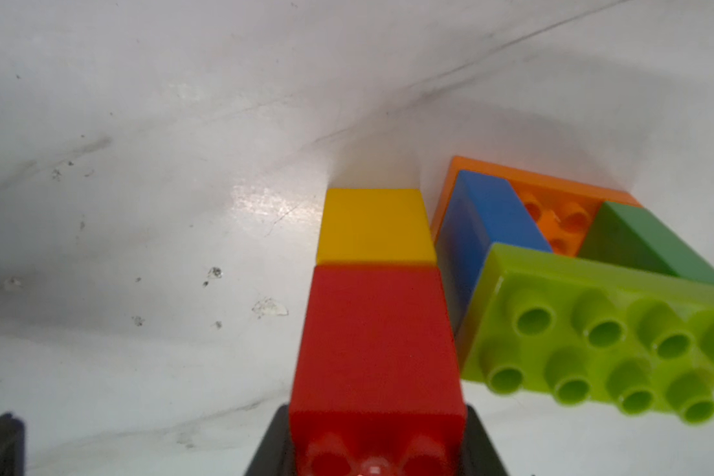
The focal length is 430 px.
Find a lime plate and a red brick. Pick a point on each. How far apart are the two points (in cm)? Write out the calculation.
Lime plate: pixel (614, 337), depth ≈ 9.4 cm
Red brick: pixel (379, 342), depth ≈ 8.5 cm
Offset in the image plane ≈ 5.1 cm
Depth offset = 9.4 − 8.5 = 0.9 cm
Distance = √(offset in the image plane² + depth offset²) = √(5.1² + 0.9²) = 5.2 cm
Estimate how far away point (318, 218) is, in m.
0.150
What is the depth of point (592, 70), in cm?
13.0
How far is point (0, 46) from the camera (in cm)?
12.4
